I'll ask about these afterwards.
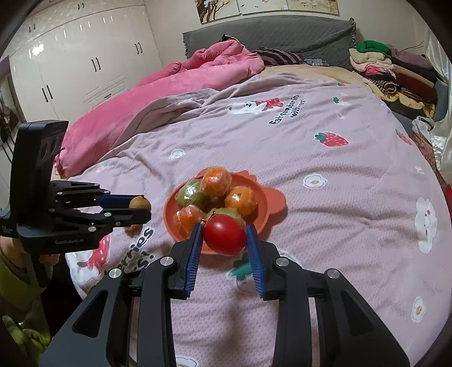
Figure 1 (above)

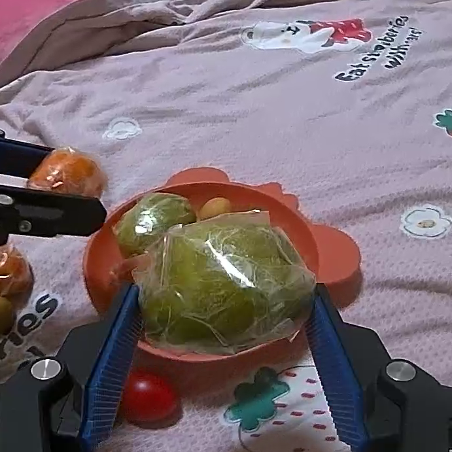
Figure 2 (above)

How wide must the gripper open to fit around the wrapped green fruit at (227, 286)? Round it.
2 inches
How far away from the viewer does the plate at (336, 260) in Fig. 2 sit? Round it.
8 inches
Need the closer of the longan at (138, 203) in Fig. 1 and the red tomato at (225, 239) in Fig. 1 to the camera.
The red tomato
